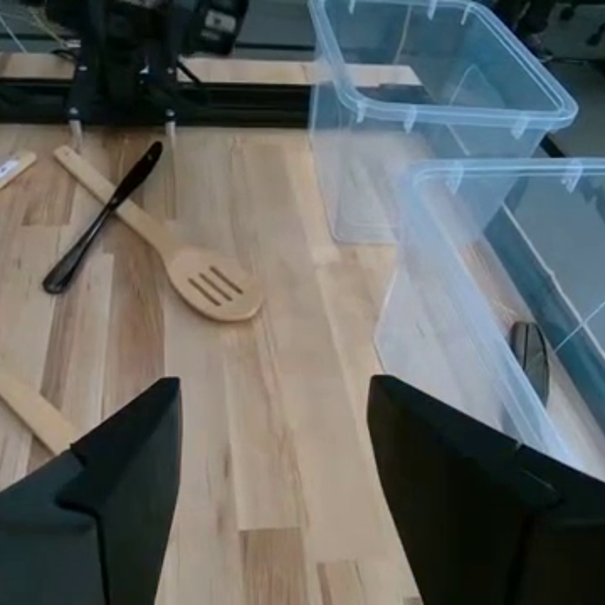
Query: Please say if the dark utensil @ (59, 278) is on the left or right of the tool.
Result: left
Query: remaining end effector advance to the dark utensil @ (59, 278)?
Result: 346 mm
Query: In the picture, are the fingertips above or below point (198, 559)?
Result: above
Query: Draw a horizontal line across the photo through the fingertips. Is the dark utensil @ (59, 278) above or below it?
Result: above
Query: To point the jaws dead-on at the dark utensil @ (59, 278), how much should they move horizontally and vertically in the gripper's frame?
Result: 158 mm left and 86 mm down
